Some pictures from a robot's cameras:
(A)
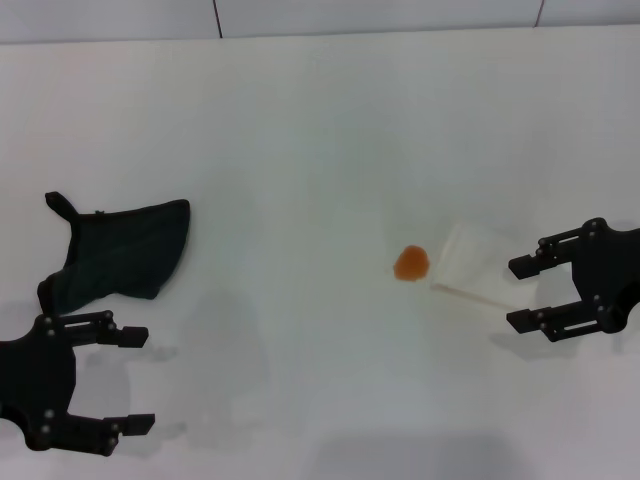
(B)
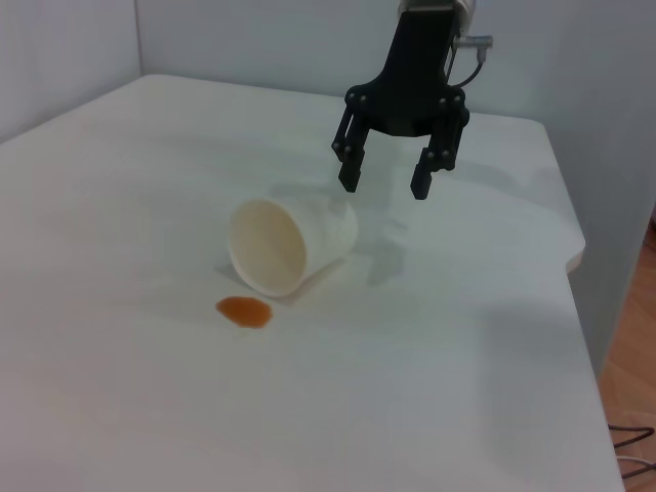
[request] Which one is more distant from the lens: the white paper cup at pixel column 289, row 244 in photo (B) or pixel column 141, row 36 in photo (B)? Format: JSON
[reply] {"result": "pixel column 141, row 36 in photo (B)"}
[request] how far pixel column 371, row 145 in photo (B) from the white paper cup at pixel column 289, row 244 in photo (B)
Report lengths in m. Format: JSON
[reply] {"result_m": 0.324}
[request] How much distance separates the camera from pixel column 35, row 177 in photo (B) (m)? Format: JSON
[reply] {"result_m": 0.588}
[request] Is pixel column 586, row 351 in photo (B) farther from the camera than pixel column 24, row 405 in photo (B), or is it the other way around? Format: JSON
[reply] {"result": "pixel column 586, row 351 in photo (B)"}
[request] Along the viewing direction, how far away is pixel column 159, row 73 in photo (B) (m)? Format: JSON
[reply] {"result_m": 0.952}
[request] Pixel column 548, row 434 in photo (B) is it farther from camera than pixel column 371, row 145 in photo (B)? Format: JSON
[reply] {"result": false}
